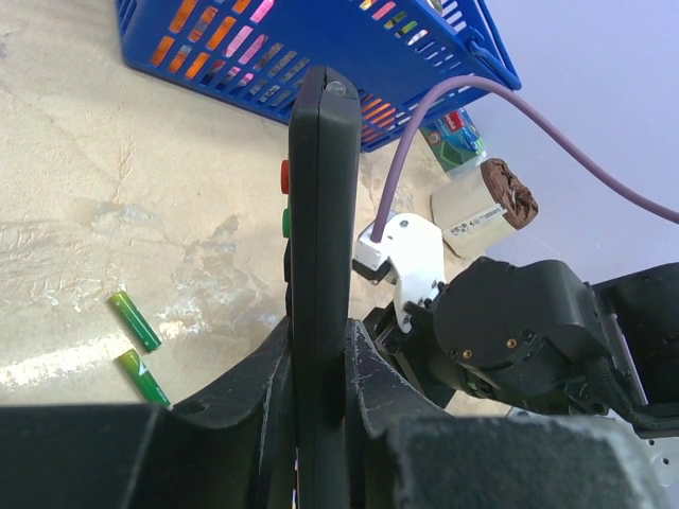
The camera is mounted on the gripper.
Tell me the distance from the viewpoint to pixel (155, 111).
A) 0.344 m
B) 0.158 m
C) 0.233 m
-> A
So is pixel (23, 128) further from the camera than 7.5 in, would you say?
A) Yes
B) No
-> A
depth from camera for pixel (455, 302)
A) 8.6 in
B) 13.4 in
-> A
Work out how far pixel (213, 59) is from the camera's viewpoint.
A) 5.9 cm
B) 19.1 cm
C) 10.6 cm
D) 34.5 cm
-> D
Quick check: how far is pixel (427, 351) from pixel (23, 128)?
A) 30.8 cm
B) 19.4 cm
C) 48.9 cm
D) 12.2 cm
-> A
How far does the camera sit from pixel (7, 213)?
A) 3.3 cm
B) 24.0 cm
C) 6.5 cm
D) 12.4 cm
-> B
